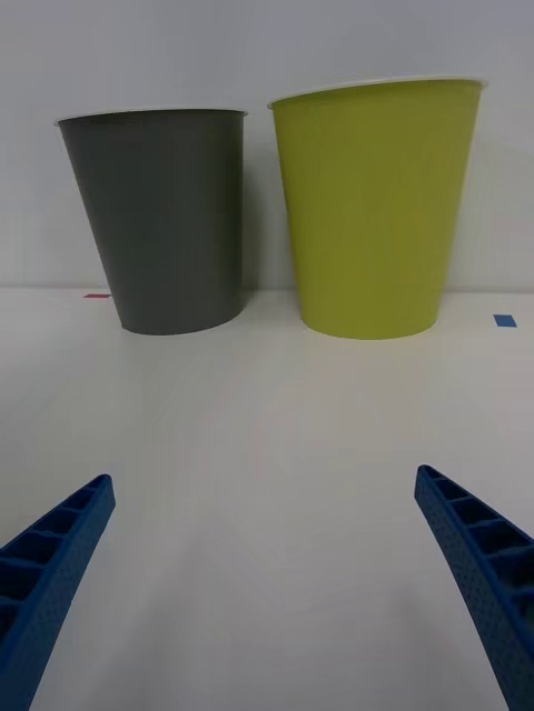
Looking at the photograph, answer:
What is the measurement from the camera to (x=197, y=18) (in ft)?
1.665

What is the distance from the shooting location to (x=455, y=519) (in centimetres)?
11.9

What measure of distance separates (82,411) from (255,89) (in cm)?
43.2

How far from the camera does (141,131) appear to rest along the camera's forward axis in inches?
15.69

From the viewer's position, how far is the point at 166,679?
16.8 cm

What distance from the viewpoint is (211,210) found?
46.2cm

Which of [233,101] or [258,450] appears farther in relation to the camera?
[233,101]

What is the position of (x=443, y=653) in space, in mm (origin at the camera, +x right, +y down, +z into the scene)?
(70, 117, 170)

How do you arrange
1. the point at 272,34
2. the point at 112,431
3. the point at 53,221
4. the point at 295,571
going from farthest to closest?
the point at 53,221 > the point at 272,34 > the point at 112,431 > the point at 295,571

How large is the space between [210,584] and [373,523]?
9.0 cm

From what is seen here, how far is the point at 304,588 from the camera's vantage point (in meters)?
0.200

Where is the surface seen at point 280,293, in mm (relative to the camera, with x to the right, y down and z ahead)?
(22, -90, 625)

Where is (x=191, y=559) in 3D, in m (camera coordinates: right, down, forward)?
(-0.037, 0.102, 0.219)

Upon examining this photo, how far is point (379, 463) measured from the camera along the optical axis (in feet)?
0.905

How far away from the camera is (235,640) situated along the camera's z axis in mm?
180

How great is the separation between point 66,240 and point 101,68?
0.251 metres

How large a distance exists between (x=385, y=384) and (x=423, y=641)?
216mm

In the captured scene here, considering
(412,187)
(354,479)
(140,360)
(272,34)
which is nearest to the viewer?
(354,479)

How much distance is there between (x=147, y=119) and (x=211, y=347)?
0.736ft

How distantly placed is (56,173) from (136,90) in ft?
0.587

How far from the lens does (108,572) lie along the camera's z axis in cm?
21.4

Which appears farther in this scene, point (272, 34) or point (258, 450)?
point (272, 34)

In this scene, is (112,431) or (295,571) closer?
(295,571)
